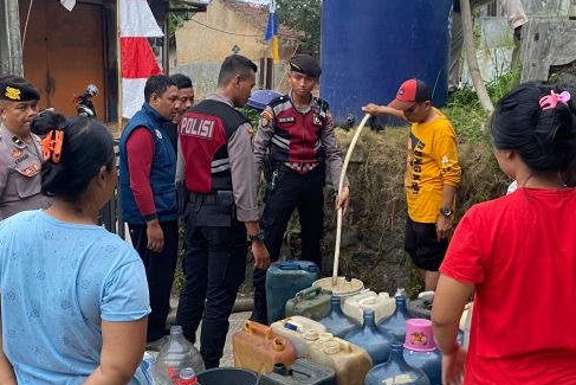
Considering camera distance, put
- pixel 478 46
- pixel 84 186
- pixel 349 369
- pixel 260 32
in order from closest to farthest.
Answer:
1. pixel 84 186
2. pixel 349 369
3. pixel 478 46
4. pixel 260 32

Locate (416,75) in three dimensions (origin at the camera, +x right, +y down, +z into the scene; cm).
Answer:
(107, -98, 526)

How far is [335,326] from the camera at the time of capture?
3610 millimetres

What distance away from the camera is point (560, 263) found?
1681mm

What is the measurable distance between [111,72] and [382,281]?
15.1 m

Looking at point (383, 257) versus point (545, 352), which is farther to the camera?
point (383, 257)

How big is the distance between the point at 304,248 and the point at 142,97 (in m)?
1.82

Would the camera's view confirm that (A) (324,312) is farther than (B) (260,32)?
No

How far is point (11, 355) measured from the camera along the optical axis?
169cm

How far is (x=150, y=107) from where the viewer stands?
414cm

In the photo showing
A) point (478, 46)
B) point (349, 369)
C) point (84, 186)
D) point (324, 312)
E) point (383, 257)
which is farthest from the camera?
point (478, 46)

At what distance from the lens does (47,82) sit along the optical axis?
1638 cm

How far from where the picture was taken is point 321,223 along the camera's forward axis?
183 inches

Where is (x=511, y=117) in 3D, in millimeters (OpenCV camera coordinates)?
(591, -198, 1685)

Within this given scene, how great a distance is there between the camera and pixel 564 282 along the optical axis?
1686mm

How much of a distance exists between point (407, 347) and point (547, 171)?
171 centimetres

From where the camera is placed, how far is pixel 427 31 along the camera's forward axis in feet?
17.2

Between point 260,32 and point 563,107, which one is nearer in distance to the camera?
point 563,107

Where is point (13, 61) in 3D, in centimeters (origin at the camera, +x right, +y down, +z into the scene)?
(-560, -268, 1268)

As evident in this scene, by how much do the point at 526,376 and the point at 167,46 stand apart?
18.0 m

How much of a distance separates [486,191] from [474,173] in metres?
0.15

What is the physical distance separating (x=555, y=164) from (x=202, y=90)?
825 inches

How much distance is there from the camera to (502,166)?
1.82m
